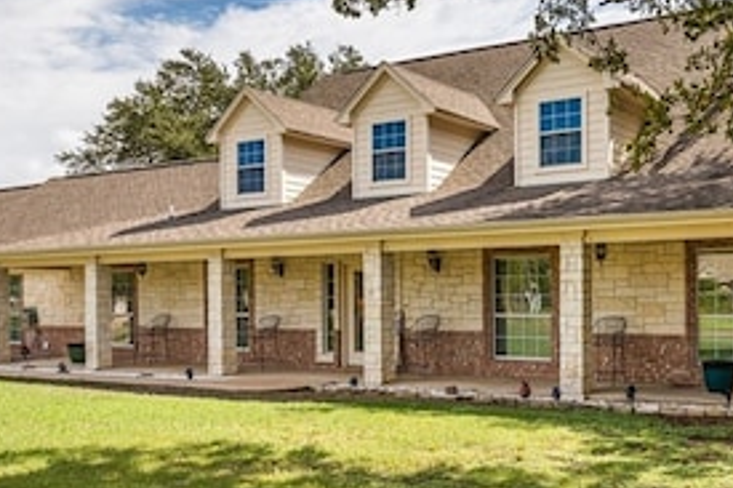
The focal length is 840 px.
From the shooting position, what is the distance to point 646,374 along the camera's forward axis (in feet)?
45.1

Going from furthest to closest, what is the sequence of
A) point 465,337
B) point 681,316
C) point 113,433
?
point 465,337 → point 681,316 → point 113,433

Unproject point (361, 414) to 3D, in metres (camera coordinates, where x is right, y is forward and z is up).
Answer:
(-0.05, 11.99, -2.43)

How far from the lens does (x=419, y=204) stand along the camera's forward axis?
1581cm

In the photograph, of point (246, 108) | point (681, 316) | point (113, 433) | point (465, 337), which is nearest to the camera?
point (113, 433)

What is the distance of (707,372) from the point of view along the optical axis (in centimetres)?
1186

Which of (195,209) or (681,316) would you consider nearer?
(681,316)

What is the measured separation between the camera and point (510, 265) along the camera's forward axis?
15393mm

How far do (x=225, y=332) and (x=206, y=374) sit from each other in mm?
1214

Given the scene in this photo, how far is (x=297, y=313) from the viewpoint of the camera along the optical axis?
18.7 m

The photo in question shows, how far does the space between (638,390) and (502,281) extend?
11.4 feet

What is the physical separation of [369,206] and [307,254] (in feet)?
5.00

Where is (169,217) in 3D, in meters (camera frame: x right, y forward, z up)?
(-4.42, 20.76, 0.55)

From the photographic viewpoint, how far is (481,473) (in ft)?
26.2

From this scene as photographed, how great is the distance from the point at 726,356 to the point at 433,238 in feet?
17.2

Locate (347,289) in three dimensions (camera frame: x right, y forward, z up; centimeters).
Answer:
(-33, 1808, -98)

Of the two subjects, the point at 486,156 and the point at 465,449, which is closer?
the point at 465,449

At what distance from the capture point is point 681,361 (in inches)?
527

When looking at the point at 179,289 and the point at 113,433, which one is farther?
the point at 179,289

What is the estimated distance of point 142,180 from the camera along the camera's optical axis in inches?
990

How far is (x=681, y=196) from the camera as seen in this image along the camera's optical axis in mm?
11901

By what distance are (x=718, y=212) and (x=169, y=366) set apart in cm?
1343

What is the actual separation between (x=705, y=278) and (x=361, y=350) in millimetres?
7500
